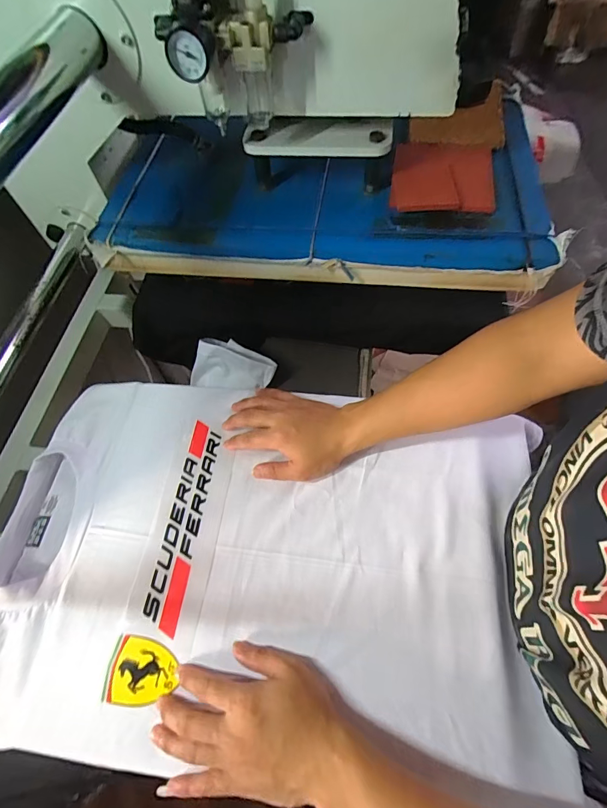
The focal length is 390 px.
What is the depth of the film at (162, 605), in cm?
45.2
